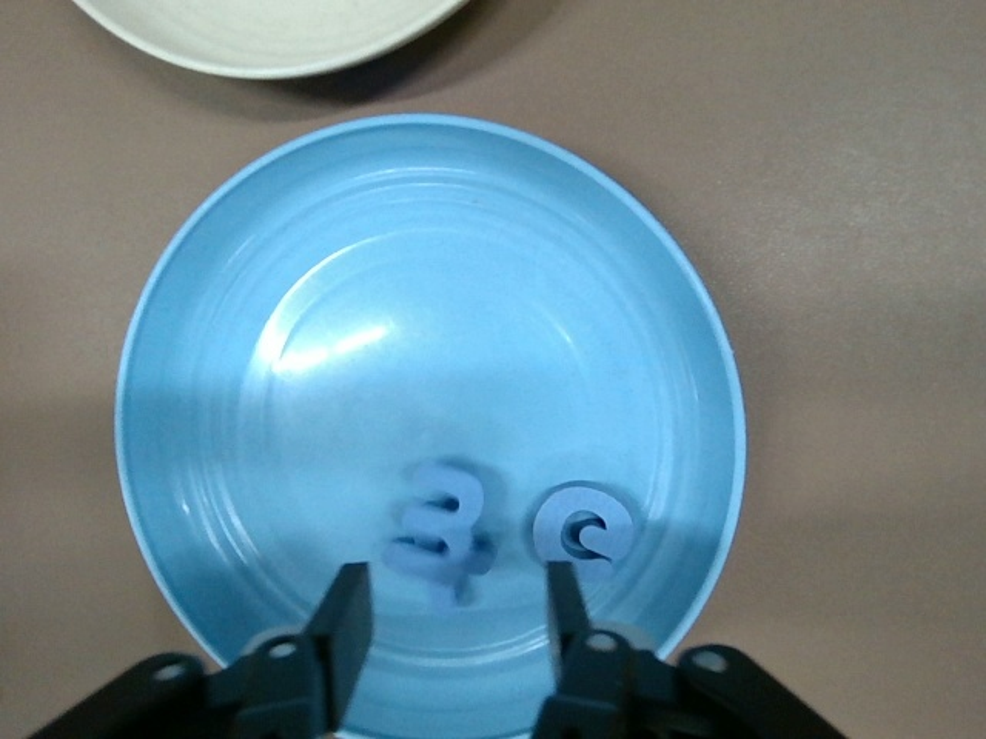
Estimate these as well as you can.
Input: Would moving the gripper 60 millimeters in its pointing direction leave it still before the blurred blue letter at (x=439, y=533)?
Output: No.
